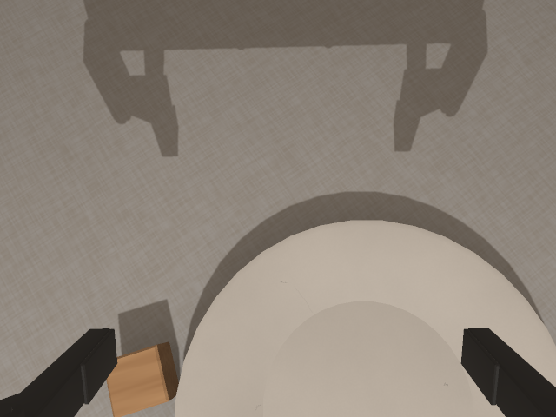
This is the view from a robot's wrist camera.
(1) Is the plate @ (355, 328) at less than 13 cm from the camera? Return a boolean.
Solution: False
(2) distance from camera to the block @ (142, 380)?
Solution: I'd estimate 19 cm.
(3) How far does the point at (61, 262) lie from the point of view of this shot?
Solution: 23 cm or so.
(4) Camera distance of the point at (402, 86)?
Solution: About 26 cm.
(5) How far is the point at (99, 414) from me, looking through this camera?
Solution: Approximately 21 cm.
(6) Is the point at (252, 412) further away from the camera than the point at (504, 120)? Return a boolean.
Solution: False
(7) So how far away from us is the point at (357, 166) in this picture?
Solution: The depth is 25 cm.
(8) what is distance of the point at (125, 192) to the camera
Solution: 24 cm.
